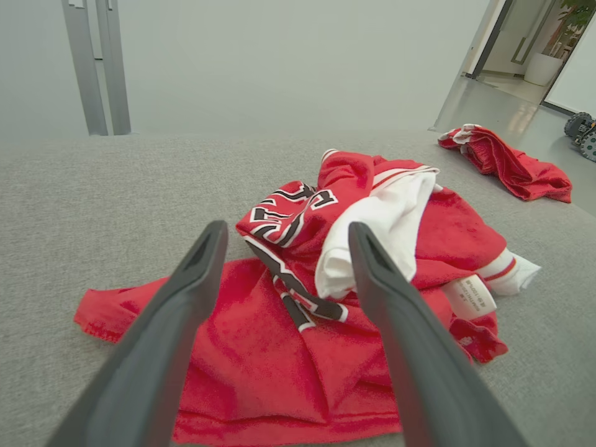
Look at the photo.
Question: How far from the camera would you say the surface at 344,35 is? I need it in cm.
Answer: 71.6

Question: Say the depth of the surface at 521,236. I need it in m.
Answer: 0.351

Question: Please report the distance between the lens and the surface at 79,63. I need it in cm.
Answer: 49.9

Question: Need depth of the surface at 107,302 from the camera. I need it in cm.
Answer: 14.8

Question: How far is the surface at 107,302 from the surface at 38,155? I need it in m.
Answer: 0.238

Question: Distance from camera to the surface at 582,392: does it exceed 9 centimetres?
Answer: Yes

